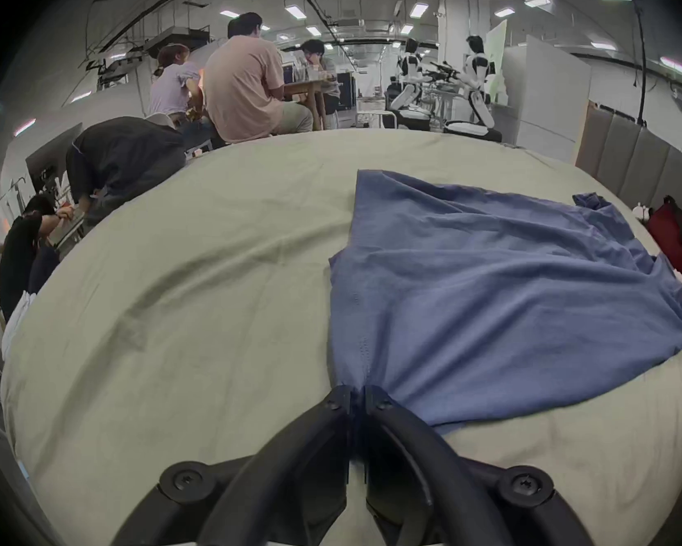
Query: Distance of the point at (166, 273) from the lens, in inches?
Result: 8.4 in.
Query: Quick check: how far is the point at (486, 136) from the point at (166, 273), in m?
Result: 3.083 m.
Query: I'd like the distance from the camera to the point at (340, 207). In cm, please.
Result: 28.6 cm.
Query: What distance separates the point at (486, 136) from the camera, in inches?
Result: 81.6 in.
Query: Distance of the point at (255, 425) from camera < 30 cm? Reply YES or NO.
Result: YES.
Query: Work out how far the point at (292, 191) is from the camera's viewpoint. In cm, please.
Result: 34.2 cm.
